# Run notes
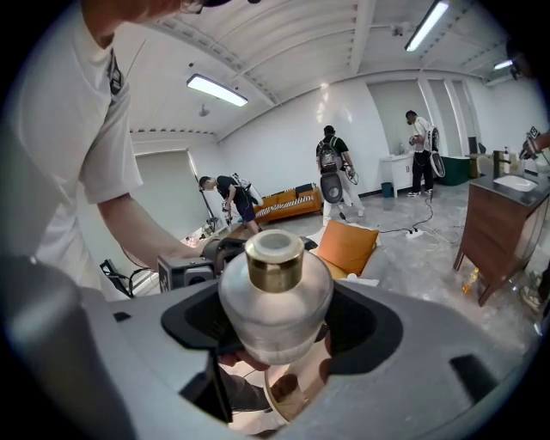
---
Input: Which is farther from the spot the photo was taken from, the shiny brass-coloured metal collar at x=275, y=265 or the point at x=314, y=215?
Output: The point at x=314, y=215.
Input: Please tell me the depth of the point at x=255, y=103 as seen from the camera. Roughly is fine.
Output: About 2.5 m.
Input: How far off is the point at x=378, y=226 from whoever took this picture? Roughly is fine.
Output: About 1.6 m.
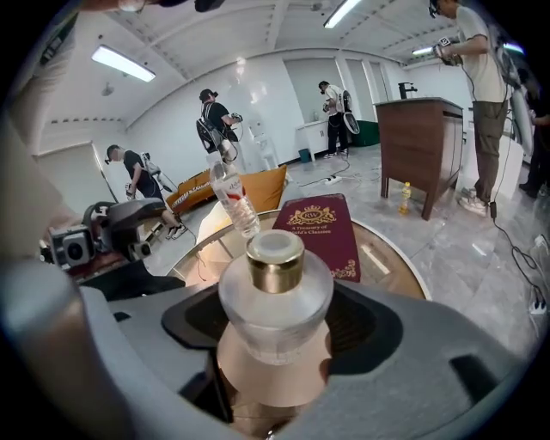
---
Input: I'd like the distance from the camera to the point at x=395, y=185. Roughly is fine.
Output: About 1.0 m.
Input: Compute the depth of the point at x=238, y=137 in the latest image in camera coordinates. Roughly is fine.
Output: About 2.7 m.
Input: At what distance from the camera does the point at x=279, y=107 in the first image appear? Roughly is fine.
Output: About 2.6 m.
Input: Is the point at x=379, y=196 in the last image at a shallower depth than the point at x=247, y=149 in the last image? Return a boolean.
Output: True
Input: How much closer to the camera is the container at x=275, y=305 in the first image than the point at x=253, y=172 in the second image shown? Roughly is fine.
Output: 3.1 m.
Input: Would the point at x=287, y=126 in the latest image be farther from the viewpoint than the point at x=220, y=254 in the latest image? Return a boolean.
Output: True
